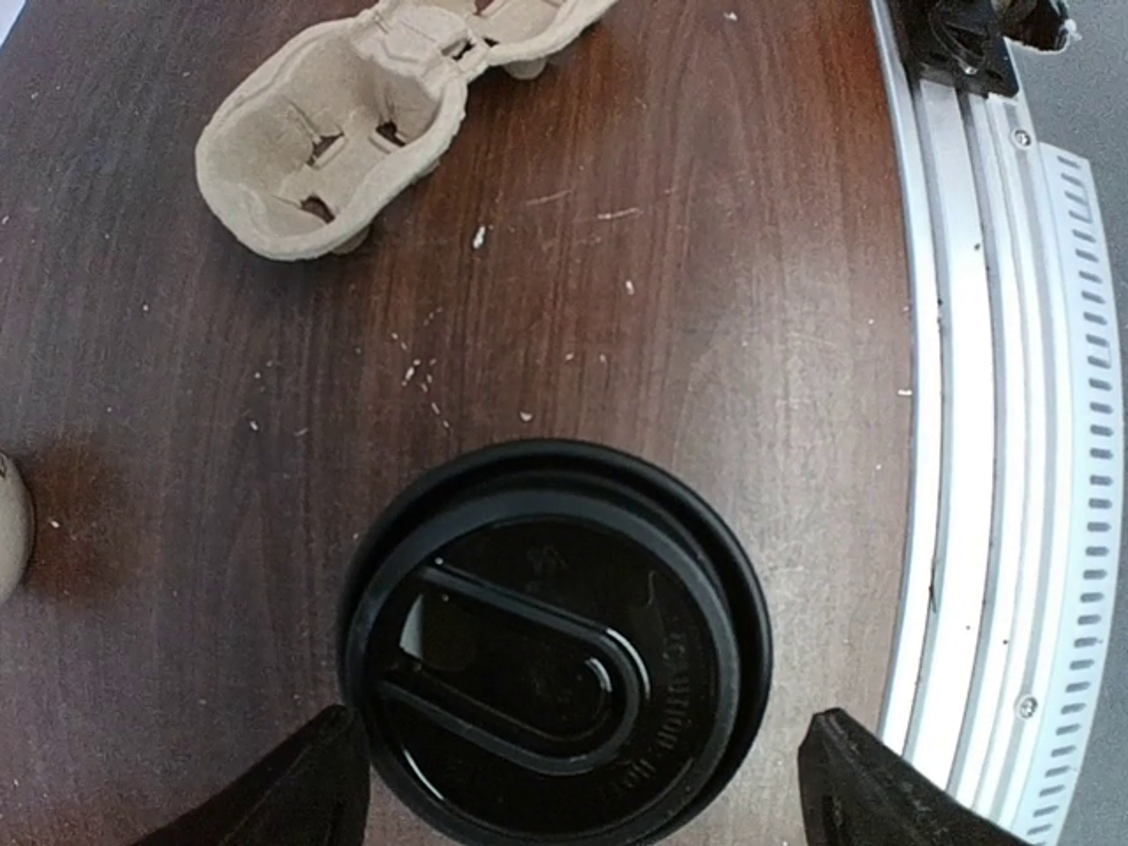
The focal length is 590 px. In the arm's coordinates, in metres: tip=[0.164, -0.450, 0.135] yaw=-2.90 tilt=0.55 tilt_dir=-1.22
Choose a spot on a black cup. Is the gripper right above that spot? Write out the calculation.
Black cup: pixel (554, 653)
Spot straight below the gripper: (587, 744)
Gap right in the picture ≈ -0.006 m
Gap up in the picture ≈ 0.017 m
Picture right, in the arm's axes = (cos(yaw), sin(yaw)) = (cos(-2.90), sin(-2.90)) = (-0.971, -0.239)
Picture up, in the arm's axes = (-sin(yaw), cos(yaw)) = (0.239, -0.971)
Move = gap right × picture right + gap up × picture up = -0.006 × (-0.971, -0.239) + 0.017 × (0.239, -0.971) = (0.010, -0.015) m
New position = tip + move = (0.164, -0.450) + (0.010, -0.015) = (0.174, -0.465) m
Distance to move = √(0.010² + (-0.015)²) = 0.018 m
Lined up (within 0.02 m)? 0.018 < 0.02, so yes
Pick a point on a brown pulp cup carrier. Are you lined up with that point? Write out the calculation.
Brown pulp cup carrier: pixel (355, 110)
Spot straight below the gripper: (587, 744)
Gap right in the picture ≈ -0.116 m
Gap up in the picture ≈ 0.222 m
Picture right, in the arm's axes = (cos(yaw), sin(yaw)) = (cos(-2.90), sin(-2.90)) = (-0.971, -0.239)
Picture up, in the arm's axes = (-sin(yaw), cos(yaw)) = (0.239, -0.971)
Move = gap right × picture right + gap up × picture up = -0.116 × (-0.971, -0.239) + 0.222 × (0.239, -0.971) = (0.166, -0.188) m
New position = tip + move = (0.164, -0.450) + (0.166, -0.188) = (0.330, -0.638) m
Distance to move = √(0.166² + (-0.188)²) = 0.251 m
Lined up (within 0.02 m)? 0.251 ≥ 0.02, so no
